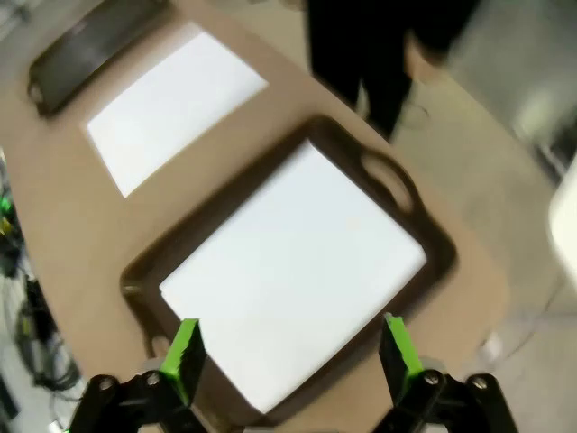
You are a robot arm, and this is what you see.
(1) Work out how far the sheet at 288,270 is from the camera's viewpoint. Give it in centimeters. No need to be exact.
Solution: 43
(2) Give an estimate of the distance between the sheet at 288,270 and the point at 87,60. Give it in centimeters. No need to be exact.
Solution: 65
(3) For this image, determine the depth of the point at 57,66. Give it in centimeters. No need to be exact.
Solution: 59
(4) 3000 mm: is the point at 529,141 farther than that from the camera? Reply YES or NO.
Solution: NO
